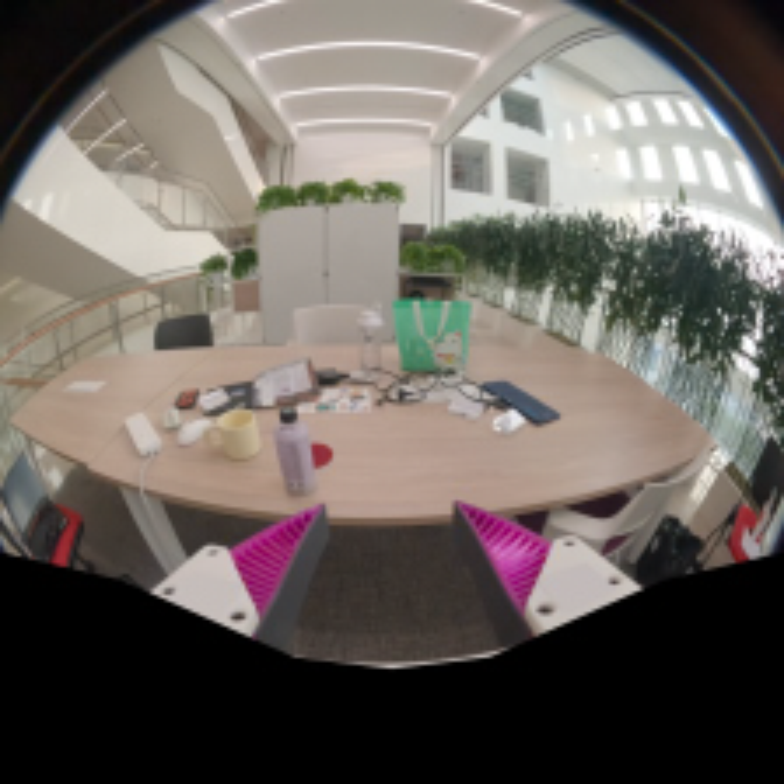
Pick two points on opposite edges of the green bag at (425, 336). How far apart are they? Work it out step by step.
Physical size ≈ 25.0 cm
Edges: (397, 336), (467, 336)
Size in pixels = 467 - 397 = 70 px
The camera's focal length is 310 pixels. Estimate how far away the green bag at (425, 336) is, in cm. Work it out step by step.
Distance from the camera = focal length * physical size / size in pixels = 310 * 25.0 / 70 = 110.7 cm
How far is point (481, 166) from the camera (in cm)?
524.3
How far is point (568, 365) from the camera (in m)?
1.30
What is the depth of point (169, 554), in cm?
55.2
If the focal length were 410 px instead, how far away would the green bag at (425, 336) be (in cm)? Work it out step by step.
Distance from the camera = focal length * physical size / size in pixels = 410 * 25.0 / 70 = 146.4 cm
